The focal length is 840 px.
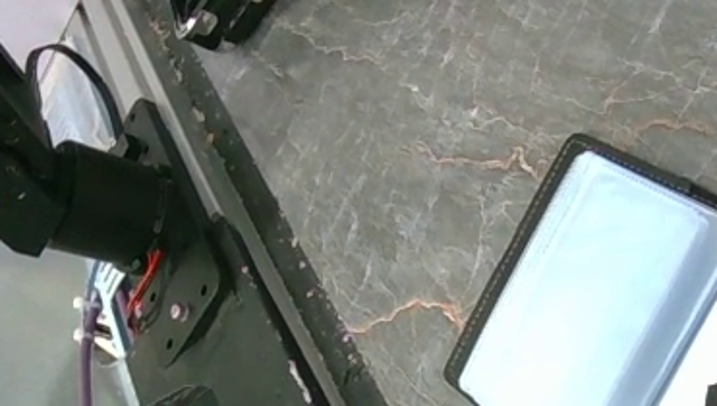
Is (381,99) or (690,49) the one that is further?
(381,99)

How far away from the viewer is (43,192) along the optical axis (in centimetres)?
45.2

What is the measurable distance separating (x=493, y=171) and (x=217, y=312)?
0.631ft

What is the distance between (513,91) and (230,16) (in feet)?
0.72

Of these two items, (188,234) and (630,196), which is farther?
(188,234)

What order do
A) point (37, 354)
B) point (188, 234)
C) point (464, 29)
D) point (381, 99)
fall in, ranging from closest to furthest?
point (464, 29), point (381, 99), point (188, 234), point (37, 354)

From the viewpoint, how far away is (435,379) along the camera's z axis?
0.32 m

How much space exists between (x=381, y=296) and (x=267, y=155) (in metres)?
0.14

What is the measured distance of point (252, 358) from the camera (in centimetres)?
42.1

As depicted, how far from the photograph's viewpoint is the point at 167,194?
0.51m

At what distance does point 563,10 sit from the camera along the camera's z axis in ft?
1.07

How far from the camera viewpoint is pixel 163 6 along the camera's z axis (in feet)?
2.12

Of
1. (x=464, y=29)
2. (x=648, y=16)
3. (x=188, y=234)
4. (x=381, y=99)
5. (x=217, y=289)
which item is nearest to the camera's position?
(x=648, y=16)

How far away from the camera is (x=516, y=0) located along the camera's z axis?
347 millimetres

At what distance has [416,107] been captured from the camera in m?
0.38

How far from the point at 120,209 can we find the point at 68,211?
0.03 metres

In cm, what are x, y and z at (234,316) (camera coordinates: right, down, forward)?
(-6.3, 6.0, 44.3)

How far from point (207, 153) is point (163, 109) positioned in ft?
0.25

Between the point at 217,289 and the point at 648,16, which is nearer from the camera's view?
the point at 648,16

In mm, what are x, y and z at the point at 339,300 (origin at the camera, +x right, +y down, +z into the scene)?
(-8, 45, 384)

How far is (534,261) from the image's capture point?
288mm

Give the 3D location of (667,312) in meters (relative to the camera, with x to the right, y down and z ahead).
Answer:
(0.094, 0.033, 0.241)
